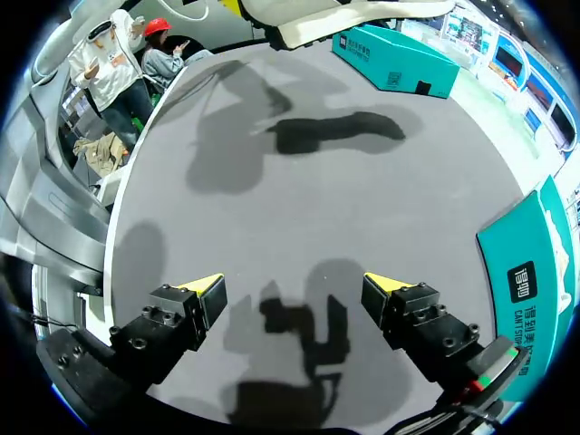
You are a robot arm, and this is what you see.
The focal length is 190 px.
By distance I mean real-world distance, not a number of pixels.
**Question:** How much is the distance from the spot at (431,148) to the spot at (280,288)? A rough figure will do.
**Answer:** 36 cm

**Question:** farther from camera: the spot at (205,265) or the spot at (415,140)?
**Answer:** the spot at (415,140)

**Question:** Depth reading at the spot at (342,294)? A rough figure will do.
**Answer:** 19 cm

